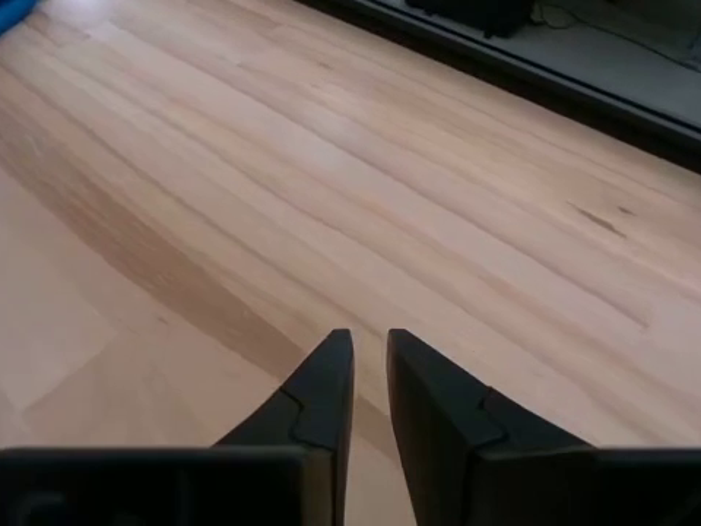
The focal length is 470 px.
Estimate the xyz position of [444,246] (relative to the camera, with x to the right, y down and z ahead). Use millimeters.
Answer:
(49, -9, 249)

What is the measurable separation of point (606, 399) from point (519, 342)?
4.1 centimetres

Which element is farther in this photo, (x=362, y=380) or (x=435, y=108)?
(x=435, y=108)

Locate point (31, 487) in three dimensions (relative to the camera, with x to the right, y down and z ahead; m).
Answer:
(-0.024, 0.017, 0.035)

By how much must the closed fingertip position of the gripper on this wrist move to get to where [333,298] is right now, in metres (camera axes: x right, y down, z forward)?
(-0.014, -0.002, 0.112)

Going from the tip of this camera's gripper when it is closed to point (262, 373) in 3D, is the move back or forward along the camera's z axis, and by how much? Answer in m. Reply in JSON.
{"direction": "forward", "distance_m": 0.086}

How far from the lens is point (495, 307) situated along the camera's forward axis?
0.227m

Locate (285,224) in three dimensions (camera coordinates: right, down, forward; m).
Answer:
(-0.034, -0.020, 0.248)

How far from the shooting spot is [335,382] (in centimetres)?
7.7

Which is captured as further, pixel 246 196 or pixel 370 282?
pixel 246 196

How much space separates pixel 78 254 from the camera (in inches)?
8.81

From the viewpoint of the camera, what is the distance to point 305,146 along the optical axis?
28.9 centimetres

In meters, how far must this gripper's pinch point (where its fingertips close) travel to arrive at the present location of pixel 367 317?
0.108

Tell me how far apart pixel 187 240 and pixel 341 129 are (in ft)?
0.412

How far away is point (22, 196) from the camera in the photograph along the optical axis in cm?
24.4

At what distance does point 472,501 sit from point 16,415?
0.185m

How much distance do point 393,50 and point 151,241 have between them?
0.247 metres

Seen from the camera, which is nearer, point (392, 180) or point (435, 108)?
point (392, 180)

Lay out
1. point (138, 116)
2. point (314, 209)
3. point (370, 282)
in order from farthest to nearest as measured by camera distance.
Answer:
point (138, 116), point (314, 209), point (370, 282)

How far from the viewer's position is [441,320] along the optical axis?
0.219 m

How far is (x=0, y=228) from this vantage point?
0.229m

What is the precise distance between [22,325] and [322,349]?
173mm

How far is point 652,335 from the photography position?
224mm

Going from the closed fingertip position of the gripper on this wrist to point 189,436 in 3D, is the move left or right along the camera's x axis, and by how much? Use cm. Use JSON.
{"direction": "left", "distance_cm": 6.8}

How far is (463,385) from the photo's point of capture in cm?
7.8

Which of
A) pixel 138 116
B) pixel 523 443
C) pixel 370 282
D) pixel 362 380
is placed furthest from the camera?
pixel 138 116

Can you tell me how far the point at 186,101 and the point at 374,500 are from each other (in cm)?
26.4
